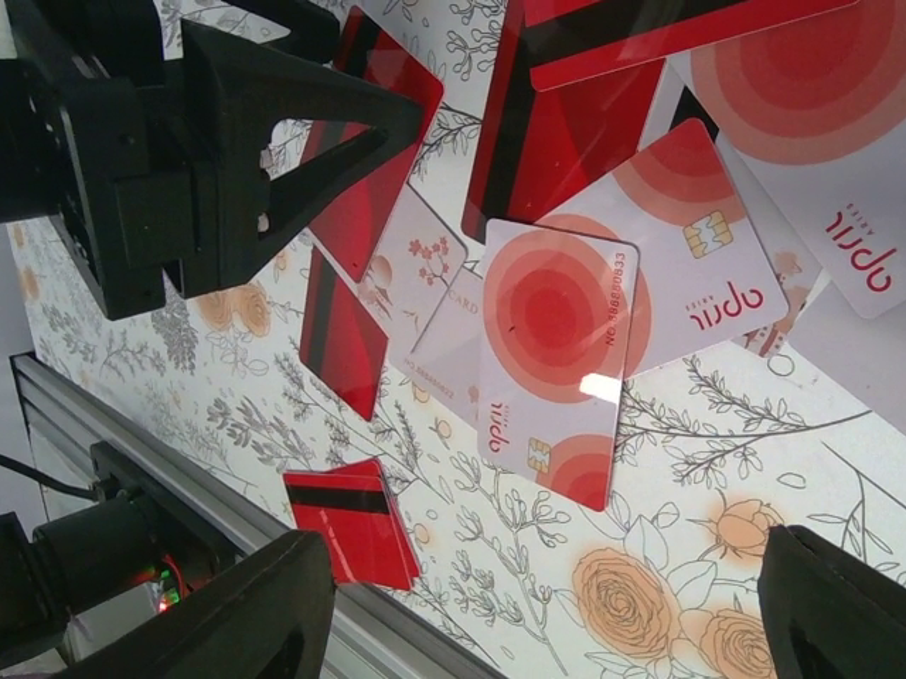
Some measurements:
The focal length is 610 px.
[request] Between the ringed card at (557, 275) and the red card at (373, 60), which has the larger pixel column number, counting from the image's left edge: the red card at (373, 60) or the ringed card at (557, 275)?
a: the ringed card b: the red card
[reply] a: the ringed card
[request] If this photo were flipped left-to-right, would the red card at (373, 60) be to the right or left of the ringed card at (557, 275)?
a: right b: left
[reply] a: right
